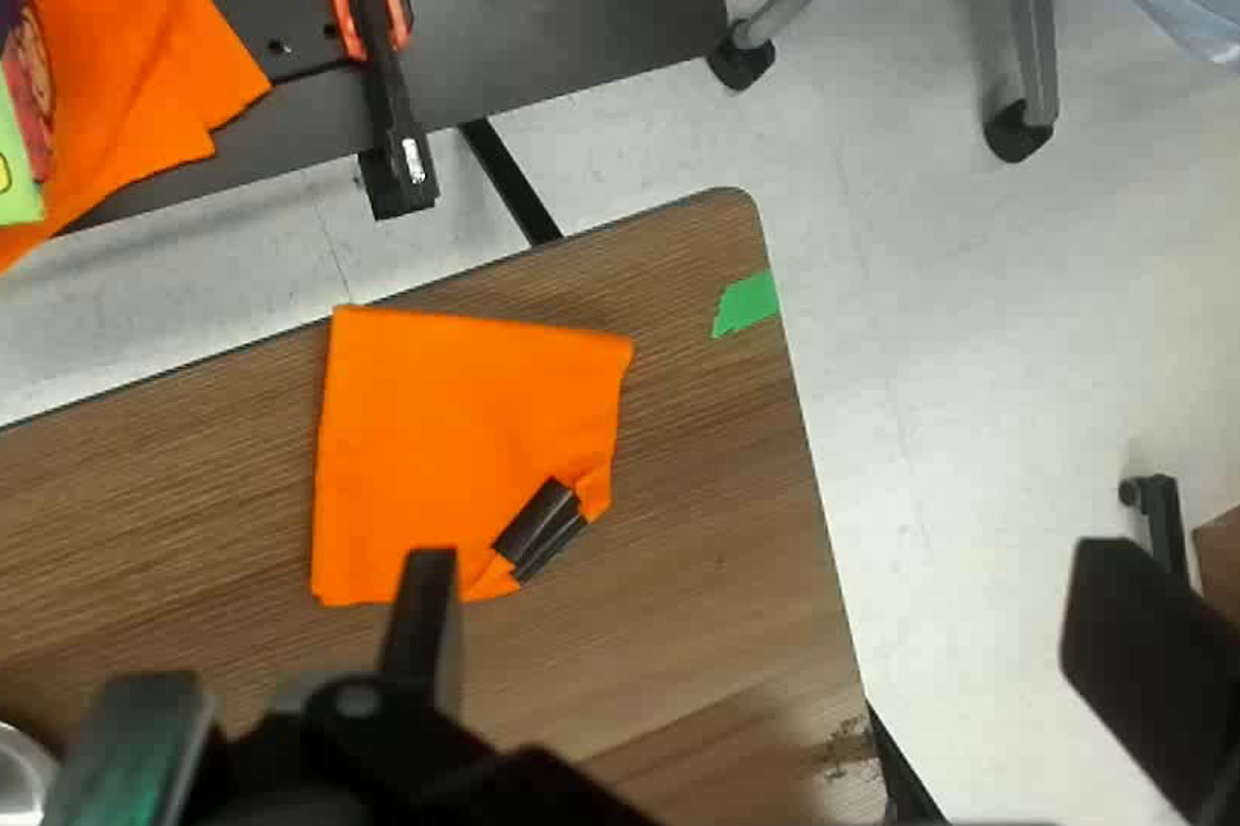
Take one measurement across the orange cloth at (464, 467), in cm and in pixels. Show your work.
Physical size ≈ 15.4 cm
Edge pixels: (316, 452), (609, 483)
Size in pixels = √((609 − 316)² + (483 − 452)²) = 295 px
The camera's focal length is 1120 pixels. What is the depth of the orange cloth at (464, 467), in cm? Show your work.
Depth = focal length × physical size ÷ size in pixels = 1120 × 15.4 ÷ 295 = 58.5 cm
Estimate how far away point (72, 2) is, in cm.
45.5
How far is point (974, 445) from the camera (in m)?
1.494
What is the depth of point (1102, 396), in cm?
153.1
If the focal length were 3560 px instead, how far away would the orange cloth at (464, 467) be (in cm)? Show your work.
Depth = focal length × physical size ÷ size in pixels = 3560 × 15.4 ÷ 295 = 185.8 cm
